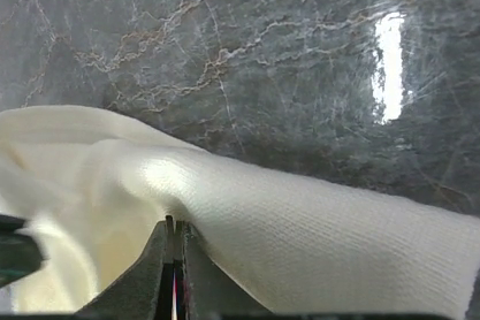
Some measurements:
Give the depth of the cloth at 311,244 relative to the camera. A rough figure will do.
106 millimetres
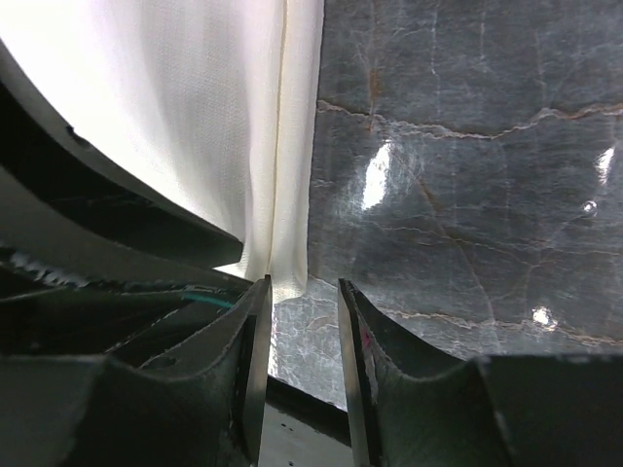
Give the depth of the cloth at 193,91 relative to the camera. A rough figure will do.
161 millimetres
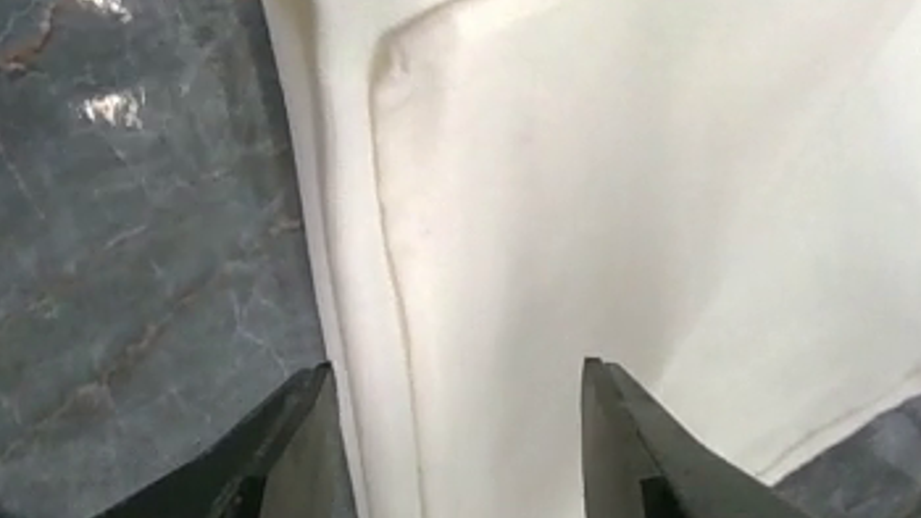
Give the depth of the cloth at 630,103 relative to the camera. A rough figure will do.
253 millimetres
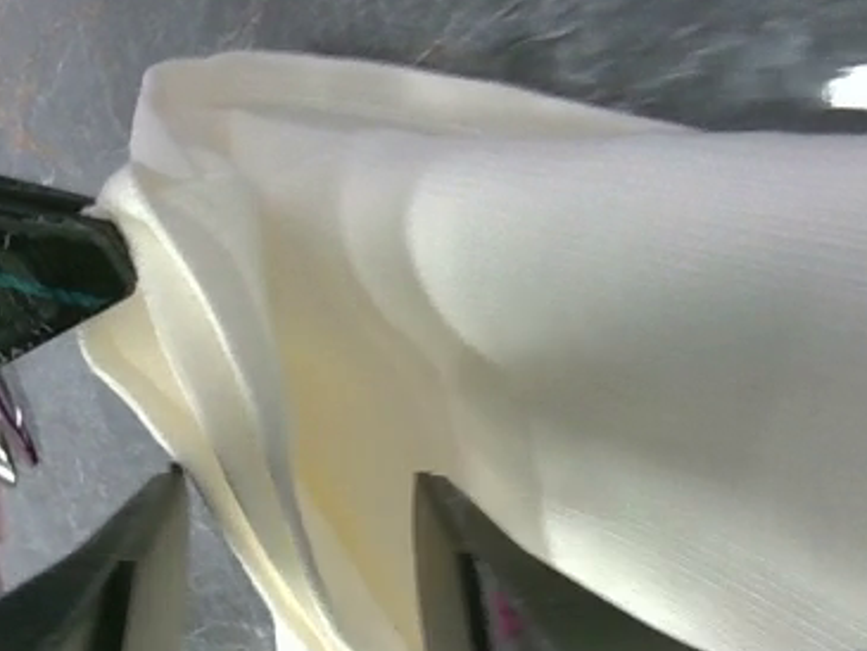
Give the depth of the cloth at 754,376 relative to the camera. A rough figure will do.
113 millimetres
